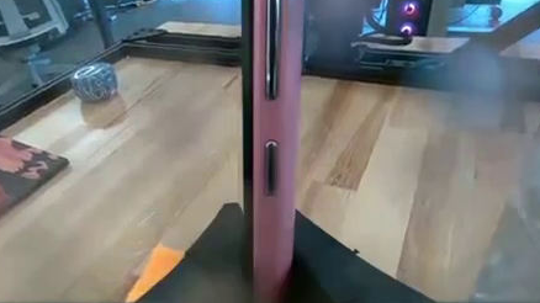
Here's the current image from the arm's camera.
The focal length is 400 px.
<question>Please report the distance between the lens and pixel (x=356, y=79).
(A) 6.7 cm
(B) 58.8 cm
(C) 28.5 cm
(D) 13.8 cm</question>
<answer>B</answer>
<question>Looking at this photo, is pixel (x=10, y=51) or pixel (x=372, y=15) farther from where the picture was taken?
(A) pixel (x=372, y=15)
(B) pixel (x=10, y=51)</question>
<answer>B</answer>
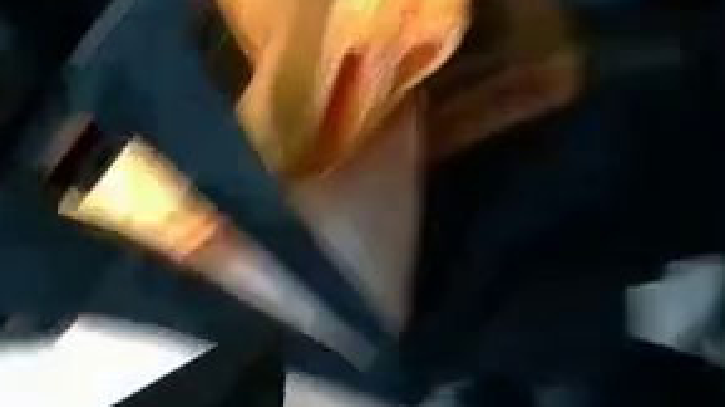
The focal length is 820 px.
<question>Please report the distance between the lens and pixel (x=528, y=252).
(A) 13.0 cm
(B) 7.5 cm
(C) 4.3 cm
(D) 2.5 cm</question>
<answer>A</answer>
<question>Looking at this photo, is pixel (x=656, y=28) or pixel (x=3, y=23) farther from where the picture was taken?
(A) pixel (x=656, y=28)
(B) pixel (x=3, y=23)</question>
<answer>B</answer>
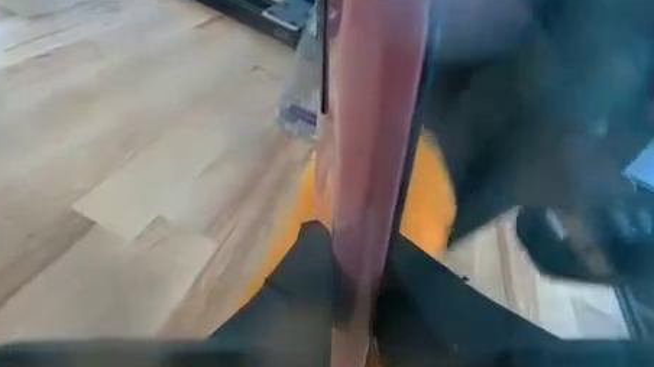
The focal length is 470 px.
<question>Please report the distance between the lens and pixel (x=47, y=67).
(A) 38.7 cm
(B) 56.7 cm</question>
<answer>A</answer>
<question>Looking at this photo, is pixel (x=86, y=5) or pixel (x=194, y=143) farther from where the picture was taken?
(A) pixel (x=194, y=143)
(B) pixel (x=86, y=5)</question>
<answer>B</answer>
